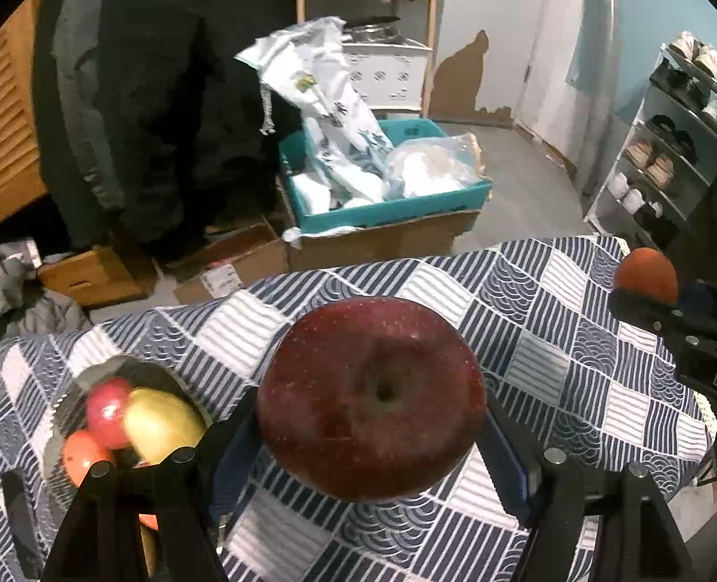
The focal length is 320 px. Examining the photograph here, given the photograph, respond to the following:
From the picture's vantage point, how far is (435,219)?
1.778ft

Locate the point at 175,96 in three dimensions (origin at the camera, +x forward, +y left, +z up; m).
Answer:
(0.354, 0.277, 0.296)

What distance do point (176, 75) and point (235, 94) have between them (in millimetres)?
112

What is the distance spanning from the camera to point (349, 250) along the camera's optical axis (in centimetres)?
53.6

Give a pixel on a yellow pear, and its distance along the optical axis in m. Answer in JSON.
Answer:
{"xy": [162, 426], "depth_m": 0.191}

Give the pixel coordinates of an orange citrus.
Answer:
(85,457)

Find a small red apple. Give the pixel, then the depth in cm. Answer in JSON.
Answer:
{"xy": [108, 413], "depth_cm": 20.1}

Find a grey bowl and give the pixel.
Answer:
(67, 402)

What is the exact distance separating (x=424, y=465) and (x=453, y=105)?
1814 millimetres

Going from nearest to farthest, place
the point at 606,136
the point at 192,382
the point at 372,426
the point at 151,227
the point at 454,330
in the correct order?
the point at 372,426 < the point at 454,330 < the point at 192,382 < the point at 151,227 < the point at 606,136

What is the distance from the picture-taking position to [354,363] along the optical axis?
8.4 centimetres

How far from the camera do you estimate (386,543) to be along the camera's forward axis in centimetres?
19.7

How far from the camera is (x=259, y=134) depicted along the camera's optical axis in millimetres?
482

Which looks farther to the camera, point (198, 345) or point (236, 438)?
point (198, 345)

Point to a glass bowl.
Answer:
(59, 454)

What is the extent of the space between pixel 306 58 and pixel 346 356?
0.517 metres

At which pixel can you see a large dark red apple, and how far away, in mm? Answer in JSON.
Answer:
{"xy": [372, 397], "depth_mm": 81}

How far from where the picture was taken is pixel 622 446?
0.241m

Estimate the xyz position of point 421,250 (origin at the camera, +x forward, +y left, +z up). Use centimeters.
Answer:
(60.3, -12.2, 8.0)

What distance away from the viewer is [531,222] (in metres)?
1.060

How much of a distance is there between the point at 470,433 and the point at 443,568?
0.717 ft

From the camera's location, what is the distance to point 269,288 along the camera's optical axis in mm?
333

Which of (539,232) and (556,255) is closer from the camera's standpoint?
(556,255)
